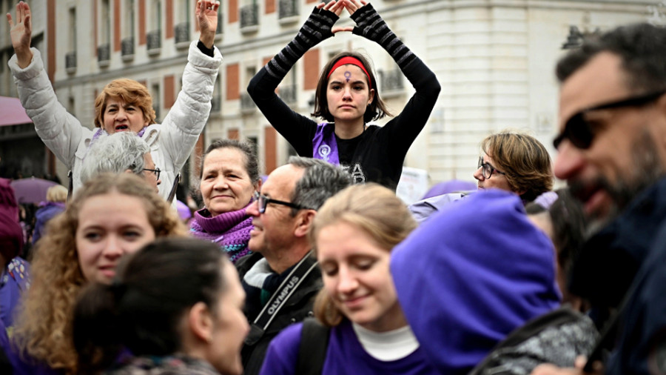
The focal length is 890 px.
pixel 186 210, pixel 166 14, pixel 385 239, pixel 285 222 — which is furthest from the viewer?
pixel 166 14

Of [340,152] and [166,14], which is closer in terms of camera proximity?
[340,152]

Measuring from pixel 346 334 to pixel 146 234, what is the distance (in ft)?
2.44

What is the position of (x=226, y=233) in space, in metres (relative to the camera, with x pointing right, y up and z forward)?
(-0.54, -0.23, 4.52)

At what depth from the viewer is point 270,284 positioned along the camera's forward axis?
11.9ft

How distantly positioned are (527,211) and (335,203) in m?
0.70

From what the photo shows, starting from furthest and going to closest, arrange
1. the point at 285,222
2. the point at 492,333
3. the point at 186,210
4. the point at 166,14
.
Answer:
the point at 166,14, the point at 186,210, the point at 285,222, the point at 492,333

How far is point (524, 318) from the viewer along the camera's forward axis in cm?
231

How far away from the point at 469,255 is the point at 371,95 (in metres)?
2.76

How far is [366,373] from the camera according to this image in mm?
2762

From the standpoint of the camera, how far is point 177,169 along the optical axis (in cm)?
510

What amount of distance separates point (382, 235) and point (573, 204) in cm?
60

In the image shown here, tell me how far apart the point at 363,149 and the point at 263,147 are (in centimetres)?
3099

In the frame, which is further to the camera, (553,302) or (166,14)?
(166,14)

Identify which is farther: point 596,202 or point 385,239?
point 385,239

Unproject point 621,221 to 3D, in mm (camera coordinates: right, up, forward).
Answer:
(546, -64, 1695)

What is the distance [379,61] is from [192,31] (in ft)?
36.1

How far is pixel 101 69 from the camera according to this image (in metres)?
40.2

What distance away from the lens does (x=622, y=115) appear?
178cm

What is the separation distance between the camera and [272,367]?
2914mm

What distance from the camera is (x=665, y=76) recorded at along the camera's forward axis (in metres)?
1.78

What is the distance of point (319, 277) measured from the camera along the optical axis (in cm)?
362

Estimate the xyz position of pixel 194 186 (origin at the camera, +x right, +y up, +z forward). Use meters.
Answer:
(-0.86, 0.01, 5.61)
